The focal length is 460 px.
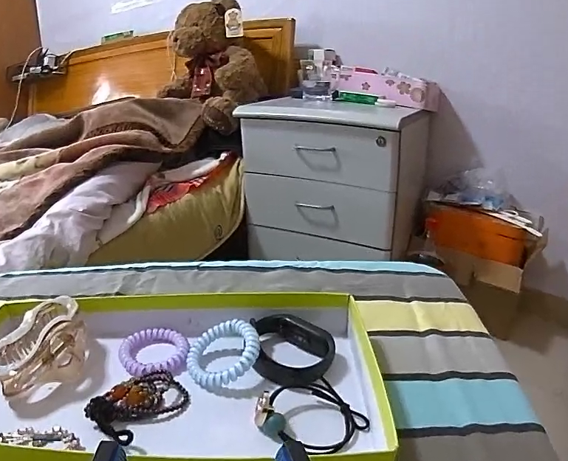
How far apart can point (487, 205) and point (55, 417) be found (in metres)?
1.216

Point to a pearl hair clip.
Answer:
[35,437]

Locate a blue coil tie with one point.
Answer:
[224, 355]

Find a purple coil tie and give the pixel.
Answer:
[153, 352]

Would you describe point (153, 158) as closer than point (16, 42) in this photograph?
Yes

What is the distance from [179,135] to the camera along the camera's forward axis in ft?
3.855

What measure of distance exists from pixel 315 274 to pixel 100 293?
0.198 m

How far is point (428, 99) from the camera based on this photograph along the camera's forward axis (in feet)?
3.933

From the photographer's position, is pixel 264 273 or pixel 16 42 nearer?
pixel 264 273

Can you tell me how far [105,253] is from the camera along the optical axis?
0.833 metres

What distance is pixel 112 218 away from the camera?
87.6 centimetres

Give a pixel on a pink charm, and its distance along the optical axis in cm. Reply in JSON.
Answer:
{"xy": [264, 411], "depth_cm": 23.6}

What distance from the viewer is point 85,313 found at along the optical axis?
1.044ft

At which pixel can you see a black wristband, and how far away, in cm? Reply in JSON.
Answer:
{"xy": [293, 352], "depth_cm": 31.0}

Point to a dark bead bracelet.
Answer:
(138, 403)

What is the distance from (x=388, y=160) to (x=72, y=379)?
2.706 ft

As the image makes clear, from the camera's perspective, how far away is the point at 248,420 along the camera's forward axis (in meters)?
0.246

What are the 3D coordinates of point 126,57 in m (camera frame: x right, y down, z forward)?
(-0.596, -0.742, 1.702)

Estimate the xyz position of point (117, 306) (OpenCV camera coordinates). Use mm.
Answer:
(-124, 55, 319)

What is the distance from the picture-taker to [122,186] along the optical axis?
3.031 ft

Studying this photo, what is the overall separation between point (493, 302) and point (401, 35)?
0.811 metres

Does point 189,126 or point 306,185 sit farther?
point 189,126

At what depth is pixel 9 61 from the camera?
6.200 ft
